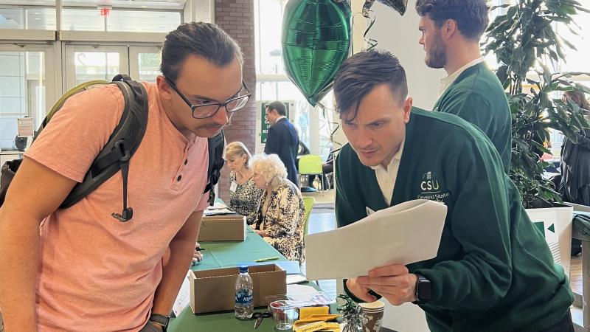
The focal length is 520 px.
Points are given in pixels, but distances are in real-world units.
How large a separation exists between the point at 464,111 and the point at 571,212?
85.4 inches

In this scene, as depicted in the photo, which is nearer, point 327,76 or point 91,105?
point 91,105

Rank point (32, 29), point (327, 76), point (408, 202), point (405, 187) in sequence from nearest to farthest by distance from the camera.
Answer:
point (408, 202) → point (405, 187) → point (327, 76) → point (32, 29)

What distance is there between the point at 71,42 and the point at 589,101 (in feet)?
24.6

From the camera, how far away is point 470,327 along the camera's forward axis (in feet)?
4.25

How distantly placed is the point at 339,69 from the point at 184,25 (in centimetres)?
41

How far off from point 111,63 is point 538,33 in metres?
7.24

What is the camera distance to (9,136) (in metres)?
8.38

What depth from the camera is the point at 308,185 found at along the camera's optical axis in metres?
12.0

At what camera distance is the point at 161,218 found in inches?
51.8

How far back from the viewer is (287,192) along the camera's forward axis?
3.76 meters

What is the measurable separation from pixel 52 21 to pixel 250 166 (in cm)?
619

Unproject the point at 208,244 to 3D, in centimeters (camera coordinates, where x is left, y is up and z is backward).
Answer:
(57, -51, -339)

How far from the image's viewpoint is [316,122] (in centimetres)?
1354

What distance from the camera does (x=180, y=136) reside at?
133 centimetres

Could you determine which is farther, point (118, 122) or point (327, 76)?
point (327, 76)

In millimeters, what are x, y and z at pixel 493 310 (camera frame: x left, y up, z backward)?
(-496, -362, -1290)

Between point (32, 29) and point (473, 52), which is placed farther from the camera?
point (32, 29)

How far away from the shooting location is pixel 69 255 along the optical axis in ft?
4.04

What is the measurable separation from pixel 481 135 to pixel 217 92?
622 millimetres

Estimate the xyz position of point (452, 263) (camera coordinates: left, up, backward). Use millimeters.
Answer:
(-345, -214, -1131)

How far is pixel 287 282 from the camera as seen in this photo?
2367mm

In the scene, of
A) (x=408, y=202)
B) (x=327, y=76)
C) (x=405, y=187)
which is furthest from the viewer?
(x=327, y=76)
